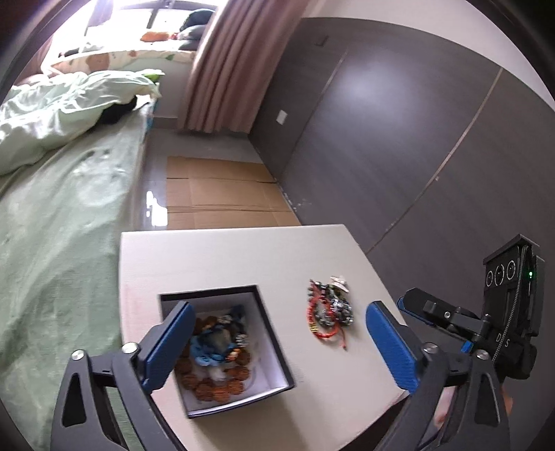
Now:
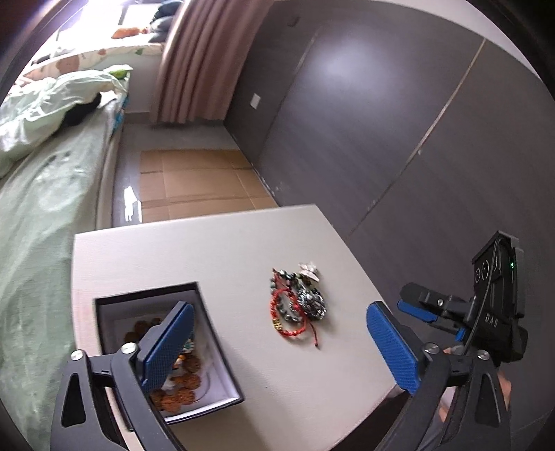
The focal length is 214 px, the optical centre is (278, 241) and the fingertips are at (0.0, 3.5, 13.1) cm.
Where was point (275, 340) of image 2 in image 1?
[311, 340]
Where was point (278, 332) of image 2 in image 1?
[313, 334]
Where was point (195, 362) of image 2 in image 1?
[247, 356]
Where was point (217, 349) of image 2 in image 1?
[271, 344]
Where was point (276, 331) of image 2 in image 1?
[312, 333]
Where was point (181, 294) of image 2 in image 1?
[239, 296]
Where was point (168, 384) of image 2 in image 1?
[220, 375]
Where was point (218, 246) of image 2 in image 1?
[262, 255]
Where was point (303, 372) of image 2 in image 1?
[332, 369]
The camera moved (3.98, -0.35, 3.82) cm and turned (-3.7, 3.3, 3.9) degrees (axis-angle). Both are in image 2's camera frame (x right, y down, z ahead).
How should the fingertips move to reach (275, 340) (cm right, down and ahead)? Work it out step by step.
Match in image 1: (311, 340)
Lens distortion: too large to triangulate
Depth by eye ~ 23.2 cm
Right of the camera ~ -0.3 cm
Down from the camera ~ 11.6 cm
Offset = (right, down, depth) - fingertips = (-0.3, 11.6, 23.2) - (0.0, 3.5, 13.1) = (-0.3, 8.1, 10.1) cm
Between the fingers? no
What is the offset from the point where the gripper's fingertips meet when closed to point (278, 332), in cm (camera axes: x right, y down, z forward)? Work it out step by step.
Match in image 1: (313, 334)
Lens distortion: too large to triangulate
Depth by eye ~ 24.0 cm
Right of the camera ~ 0.0 cm
Down from the camera ~ 11.0 cm
Offset = (right, down, depth) - fingertips = (0.0, 11.0, 24.0) - (0.0, 3.5, 13.1) = (0.0, 7.5, 10.9) cm
Between the fingers? no
